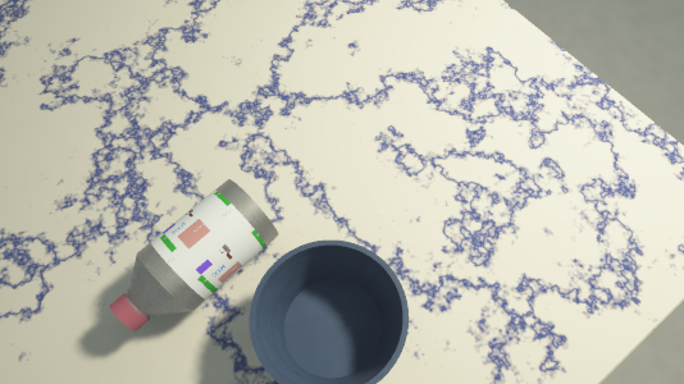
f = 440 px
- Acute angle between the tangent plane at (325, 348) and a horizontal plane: 0 degrees
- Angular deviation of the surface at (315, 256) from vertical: 13 degrees
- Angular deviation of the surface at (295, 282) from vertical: 13 degrees
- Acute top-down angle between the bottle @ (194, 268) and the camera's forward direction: 48 degrees
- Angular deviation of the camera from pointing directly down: 26 degrees
